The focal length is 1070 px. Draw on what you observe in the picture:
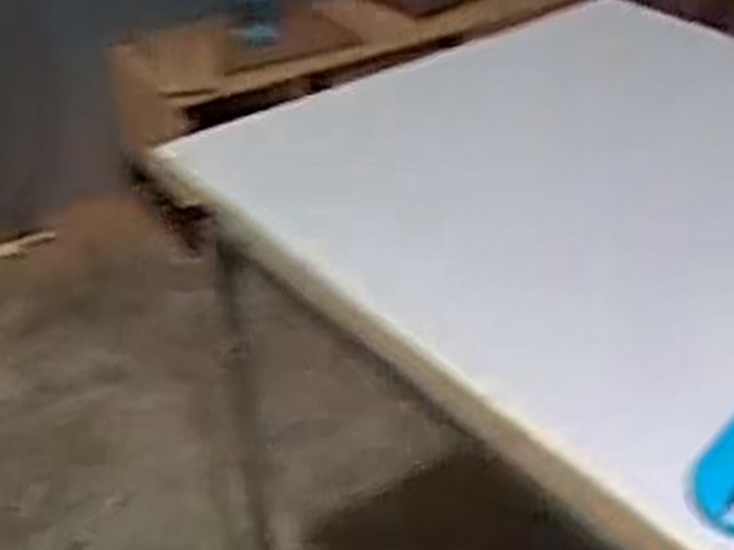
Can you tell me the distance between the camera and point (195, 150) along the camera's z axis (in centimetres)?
139.9

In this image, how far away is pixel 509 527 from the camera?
6.056 ft

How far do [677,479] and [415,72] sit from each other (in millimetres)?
855

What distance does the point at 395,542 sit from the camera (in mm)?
1864

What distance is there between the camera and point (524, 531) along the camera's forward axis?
1843 millimetres

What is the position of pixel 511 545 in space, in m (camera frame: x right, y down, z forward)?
(0.244, 0.461, 1.847)

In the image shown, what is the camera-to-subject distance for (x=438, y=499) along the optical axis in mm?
1869

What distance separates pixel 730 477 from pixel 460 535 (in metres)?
1.181

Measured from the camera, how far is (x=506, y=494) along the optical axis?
1.845 metres

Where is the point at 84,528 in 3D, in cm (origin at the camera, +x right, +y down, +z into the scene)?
(-55.4, 49.9, 206.0)

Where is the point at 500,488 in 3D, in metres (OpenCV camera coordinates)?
(0.225, 0.364, 1.843)

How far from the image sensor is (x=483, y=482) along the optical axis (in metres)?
1.852

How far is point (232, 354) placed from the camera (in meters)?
2.389

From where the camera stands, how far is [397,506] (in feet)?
6.178

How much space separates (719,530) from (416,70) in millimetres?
955

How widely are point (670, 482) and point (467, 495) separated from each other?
0.356 m
